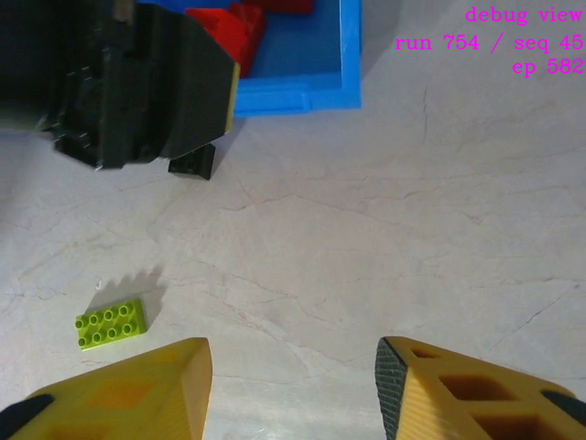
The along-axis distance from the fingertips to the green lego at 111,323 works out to 17.8cm.
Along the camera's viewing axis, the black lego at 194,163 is 30.5cm out.
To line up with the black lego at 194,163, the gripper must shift left.
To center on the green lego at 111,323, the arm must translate left.
